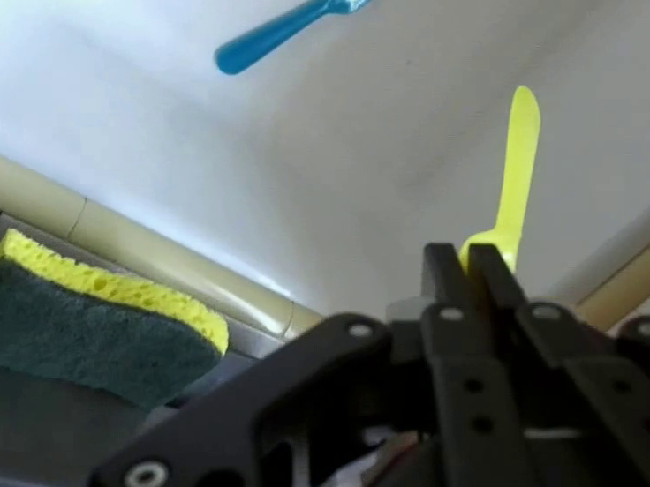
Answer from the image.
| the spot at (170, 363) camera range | 33 centimetres. |
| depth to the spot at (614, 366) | 10 centimetres. |
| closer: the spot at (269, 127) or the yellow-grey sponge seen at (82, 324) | The yellow-grey sponge seen at (82, 324). |
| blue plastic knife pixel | (318, 7) |
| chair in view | False. |
